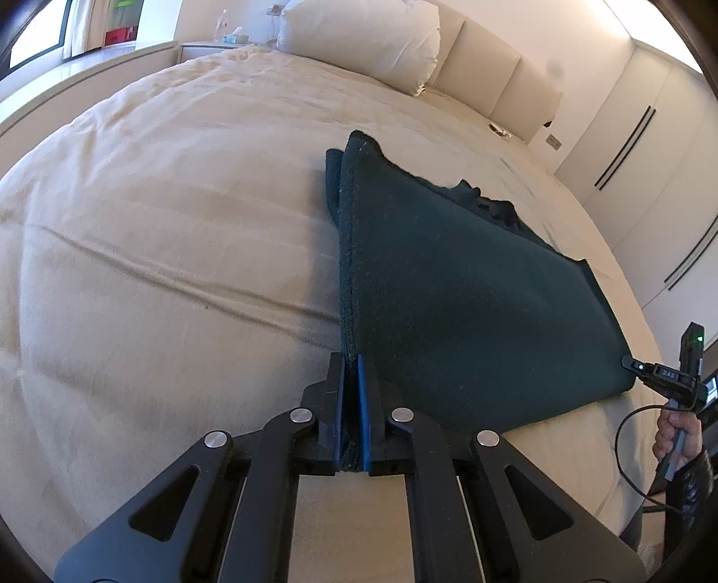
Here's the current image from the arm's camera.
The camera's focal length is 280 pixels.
Is distance camera to the spot at (249, 417) smaller than 0.2 m?
Answer:
yes
For this image, determine the depth of the padded headboard at (498, 80). (in metres)
Answer:
1.290
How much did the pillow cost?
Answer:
The photo can't tell that.
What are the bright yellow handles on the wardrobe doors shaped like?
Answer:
The wardrobe handles are black rather than yellow, and they are long, straight bars.
How far away from the viewer does the dark teal cloth at (457, 287) sit, in metres?
Answer:
0.208
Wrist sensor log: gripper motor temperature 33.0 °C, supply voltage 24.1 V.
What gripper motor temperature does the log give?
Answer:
33.0 °C
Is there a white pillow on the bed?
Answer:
Yes, there is.
